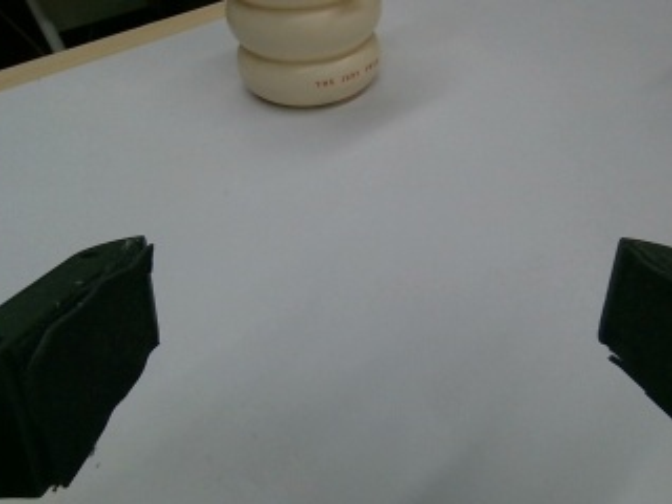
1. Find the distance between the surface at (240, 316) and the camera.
20.2 centimeters
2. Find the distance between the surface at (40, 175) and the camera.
27.9 centimeters
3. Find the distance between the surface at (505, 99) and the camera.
30.8 centimeters
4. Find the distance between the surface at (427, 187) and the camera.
25.2 centimeters
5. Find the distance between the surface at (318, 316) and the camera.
19.9 centimeters
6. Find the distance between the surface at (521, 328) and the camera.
18.9 centimeters
